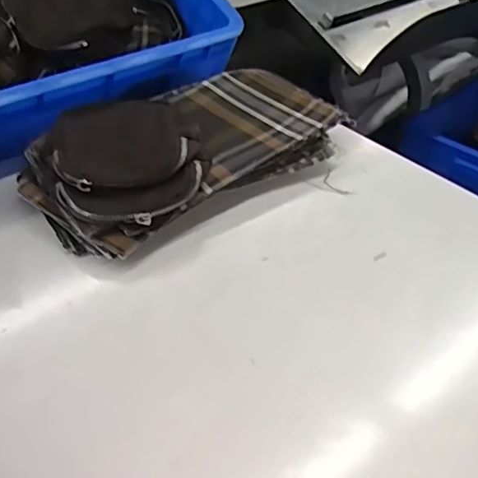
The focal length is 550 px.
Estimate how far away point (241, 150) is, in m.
0.517
